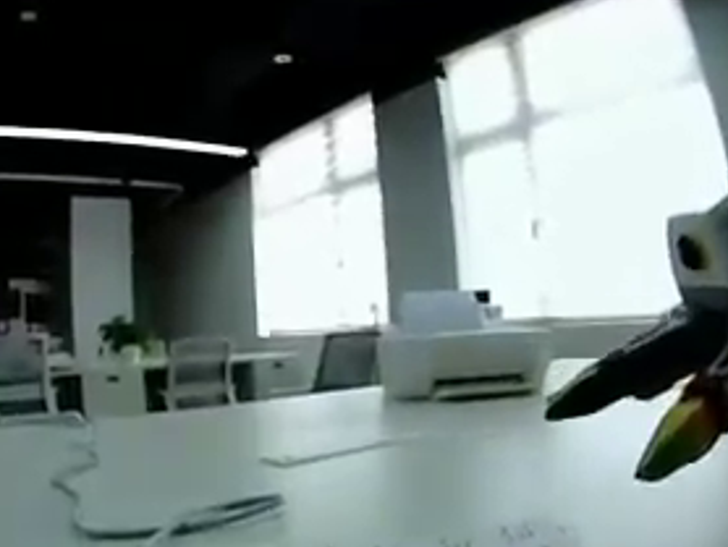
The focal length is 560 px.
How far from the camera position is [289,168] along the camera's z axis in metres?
4.86

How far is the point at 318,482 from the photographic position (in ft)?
1.95

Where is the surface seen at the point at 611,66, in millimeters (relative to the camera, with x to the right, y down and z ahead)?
(1384, -1143, 2662)

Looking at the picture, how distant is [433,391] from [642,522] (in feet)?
2.98

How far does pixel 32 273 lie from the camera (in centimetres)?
513.9

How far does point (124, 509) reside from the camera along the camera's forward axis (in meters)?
0.47

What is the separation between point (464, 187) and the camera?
11.298 feet

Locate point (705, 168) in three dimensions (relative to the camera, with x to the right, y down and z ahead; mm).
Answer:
(1709, -556, 2320)

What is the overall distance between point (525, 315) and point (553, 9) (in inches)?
70.50

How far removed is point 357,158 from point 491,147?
126.4 centimetres

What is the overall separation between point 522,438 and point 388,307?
10.045ft

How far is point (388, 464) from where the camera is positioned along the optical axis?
66.9 cm

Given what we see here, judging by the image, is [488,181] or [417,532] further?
[488,181]

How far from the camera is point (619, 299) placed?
8.791 feet

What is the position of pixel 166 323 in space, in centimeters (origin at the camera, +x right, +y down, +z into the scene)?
(-232.6, 56.9, 619.4)

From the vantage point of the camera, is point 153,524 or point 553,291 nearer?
point 153,524

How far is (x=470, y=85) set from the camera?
11.164 ft

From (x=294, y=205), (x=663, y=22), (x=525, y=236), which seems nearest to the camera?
(x=663, y=22)

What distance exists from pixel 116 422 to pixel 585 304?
2490mm

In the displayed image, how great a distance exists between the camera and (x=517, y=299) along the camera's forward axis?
10.309 ft

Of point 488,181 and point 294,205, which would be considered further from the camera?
point 294,205

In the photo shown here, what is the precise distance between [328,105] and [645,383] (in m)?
4.29

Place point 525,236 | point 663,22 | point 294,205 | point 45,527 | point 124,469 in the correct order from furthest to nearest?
point 294,205 > point 525,236 > point 663,22 > point 124,469 > point 45,527
